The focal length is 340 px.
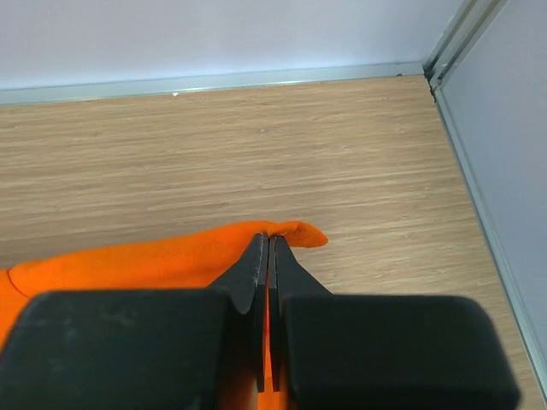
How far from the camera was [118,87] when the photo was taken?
1.372 ft

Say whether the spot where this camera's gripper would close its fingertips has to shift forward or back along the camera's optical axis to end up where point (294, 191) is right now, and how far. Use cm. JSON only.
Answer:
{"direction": "forward", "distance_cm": 22.8}

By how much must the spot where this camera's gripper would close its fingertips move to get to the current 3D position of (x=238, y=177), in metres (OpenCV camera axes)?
(-0.038, -0.049, 0.231)

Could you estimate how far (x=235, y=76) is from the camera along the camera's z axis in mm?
436

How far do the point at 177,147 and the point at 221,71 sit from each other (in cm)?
12.4

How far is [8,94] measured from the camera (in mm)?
406

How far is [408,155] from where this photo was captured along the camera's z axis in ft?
1.32

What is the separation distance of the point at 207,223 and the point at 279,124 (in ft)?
0.49

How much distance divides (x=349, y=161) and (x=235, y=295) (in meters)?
0.34

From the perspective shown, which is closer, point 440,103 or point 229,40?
point 229,40

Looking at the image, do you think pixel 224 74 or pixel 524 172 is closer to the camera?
pixel 524 172

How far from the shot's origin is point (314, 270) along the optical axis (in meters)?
0.35

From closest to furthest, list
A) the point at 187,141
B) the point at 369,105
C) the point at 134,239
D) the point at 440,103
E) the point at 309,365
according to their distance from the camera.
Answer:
the point at 309,365 → the point at 134,239 → the point at 187,141 → the point at 369,105 → the point at 440,103

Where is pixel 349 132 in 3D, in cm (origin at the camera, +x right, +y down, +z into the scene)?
(9.2, -8.8, 41.0)

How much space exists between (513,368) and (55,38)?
582mm

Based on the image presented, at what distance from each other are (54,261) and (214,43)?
29.1cm

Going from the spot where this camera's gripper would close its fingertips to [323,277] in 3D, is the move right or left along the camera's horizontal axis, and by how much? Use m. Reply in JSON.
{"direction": "right", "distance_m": 0.053}

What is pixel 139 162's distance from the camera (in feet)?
1.25

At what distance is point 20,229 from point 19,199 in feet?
0.12

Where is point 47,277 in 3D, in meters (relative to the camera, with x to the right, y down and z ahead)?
(-0.189, 0.060, 0.275)

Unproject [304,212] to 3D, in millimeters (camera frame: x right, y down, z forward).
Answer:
(33, 8, 369)

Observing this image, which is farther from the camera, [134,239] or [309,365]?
[134,239]

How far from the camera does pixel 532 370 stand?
320 millimetres

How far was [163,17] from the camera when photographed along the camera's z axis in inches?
14.11

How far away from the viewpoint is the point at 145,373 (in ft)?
0.10

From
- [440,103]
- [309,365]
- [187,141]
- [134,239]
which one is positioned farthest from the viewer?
[440,103]

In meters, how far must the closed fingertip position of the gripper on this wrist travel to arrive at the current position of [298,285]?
0.06
